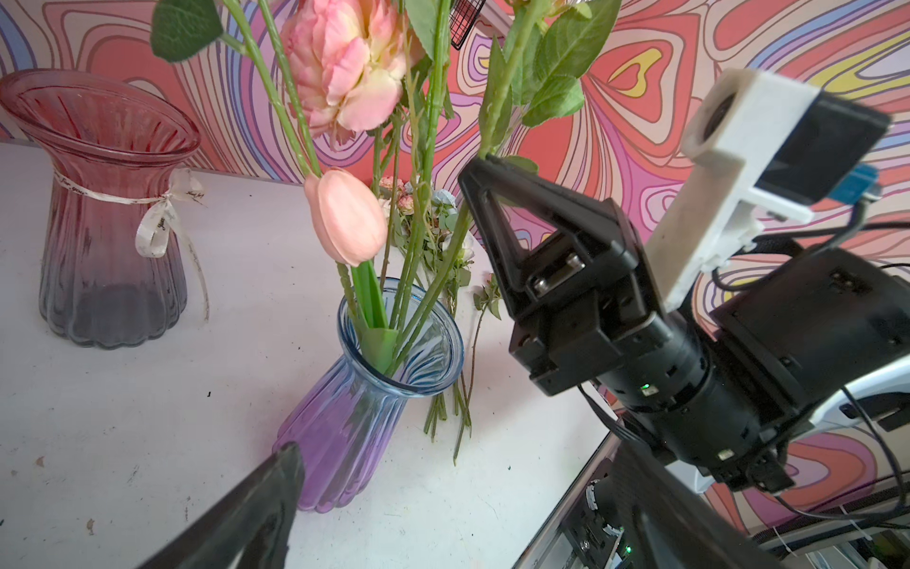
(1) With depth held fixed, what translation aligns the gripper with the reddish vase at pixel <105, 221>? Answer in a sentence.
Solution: You point straight at the reddish vase at pixel <105, 221> after moving 27.2 cm left and 1.4 cm up.
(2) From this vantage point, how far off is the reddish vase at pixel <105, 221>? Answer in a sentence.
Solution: The reddish vase at pixel <105, 221> has a depth from the camera of 24.7 cm.
